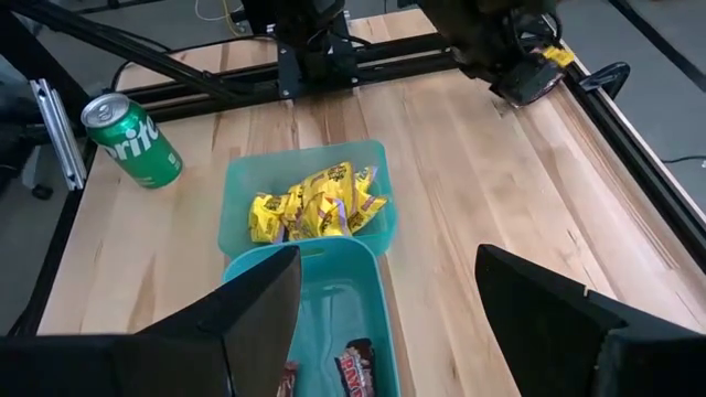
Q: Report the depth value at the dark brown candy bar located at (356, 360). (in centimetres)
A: 34.0 centimetres
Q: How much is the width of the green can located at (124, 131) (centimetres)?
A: 6.4 centimetres
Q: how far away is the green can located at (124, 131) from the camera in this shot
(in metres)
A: 0.409 metres
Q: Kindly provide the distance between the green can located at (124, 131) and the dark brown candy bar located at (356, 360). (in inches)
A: 14.2 inches
